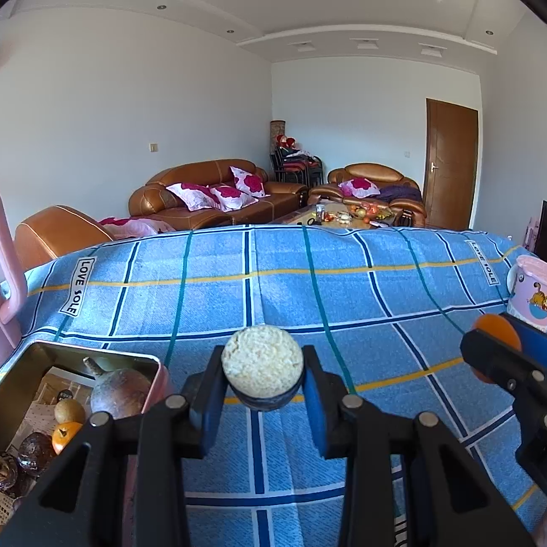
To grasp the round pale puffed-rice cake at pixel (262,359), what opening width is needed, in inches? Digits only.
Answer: 1.3
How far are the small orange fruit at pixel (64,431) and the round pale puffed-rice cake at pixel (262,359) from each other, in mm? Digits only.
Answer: 140
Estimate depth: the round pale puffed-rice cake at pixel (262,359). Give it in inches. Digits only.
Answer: 4.0
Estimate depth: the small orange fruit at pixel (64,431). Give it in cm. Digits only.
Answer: 10.6
